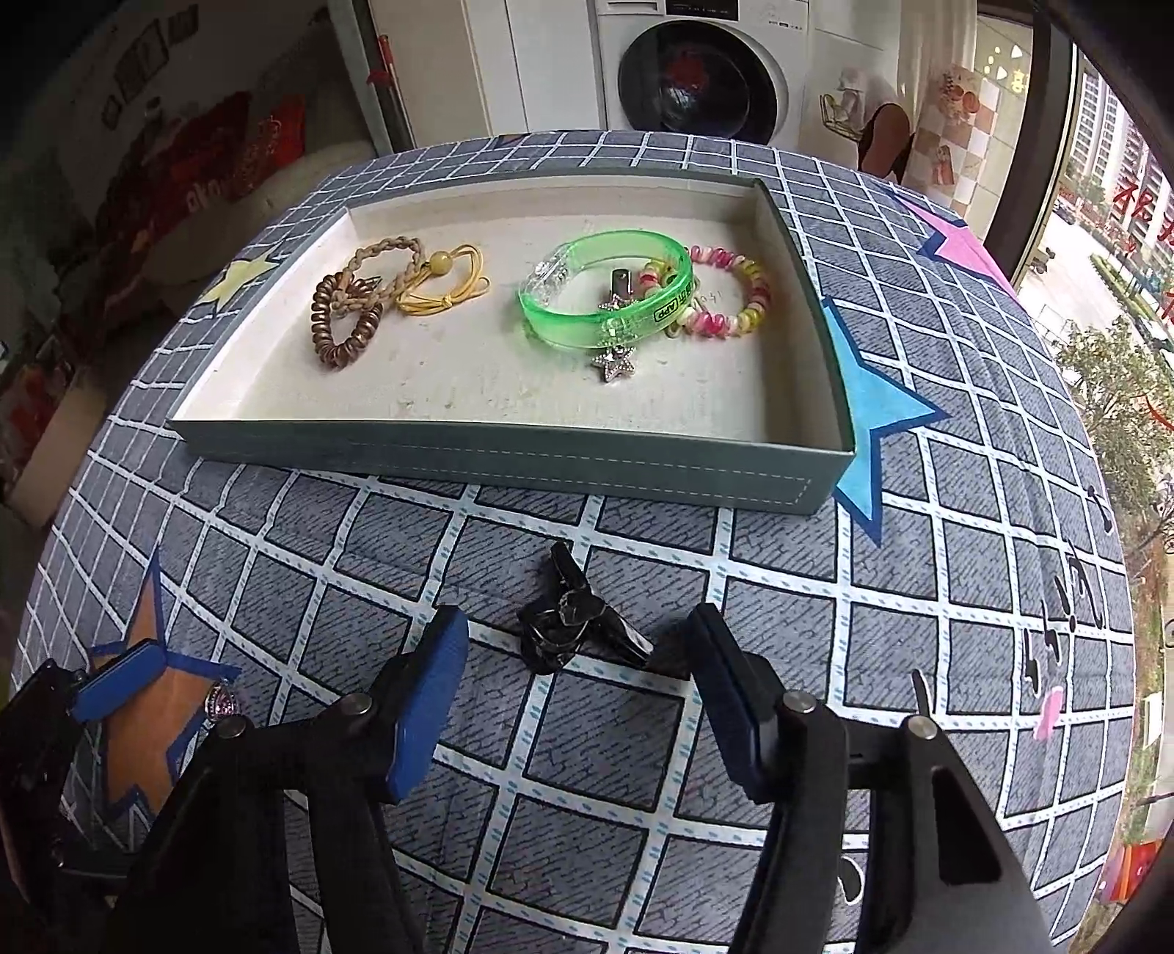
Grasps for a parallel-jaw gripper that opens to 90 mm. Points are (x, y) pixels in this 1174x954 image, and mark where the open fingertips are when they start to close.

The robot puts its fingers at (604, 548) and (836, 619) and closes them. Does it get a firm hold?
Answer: No

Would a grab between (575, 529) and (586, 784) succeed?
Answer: No

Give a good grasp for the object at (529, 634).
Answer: [[484, 635], [653, 586]]

